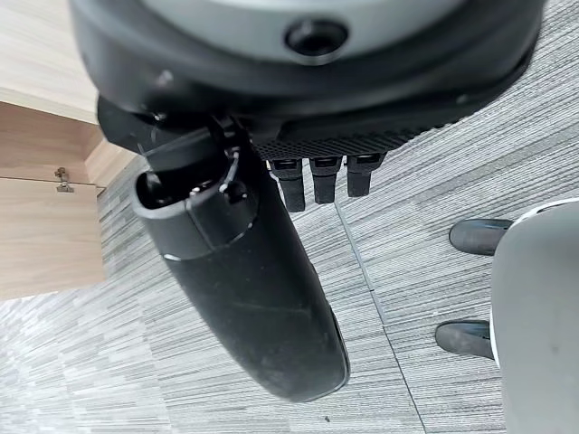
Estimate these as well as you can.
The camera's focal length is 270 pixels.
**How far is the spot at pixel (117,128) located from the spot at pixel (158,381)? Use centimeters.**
130.2 centimeters

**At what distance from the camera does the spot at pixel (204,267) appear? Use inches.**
Looks like 2.7 inches.

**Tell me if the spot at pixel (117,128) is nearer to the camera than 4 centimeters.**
no

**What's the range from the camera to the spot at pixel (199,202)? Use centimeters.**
I'd estimate 5.9 centimeters.

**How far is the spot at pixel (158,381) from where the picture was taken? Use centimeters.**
108.8 centimeters.

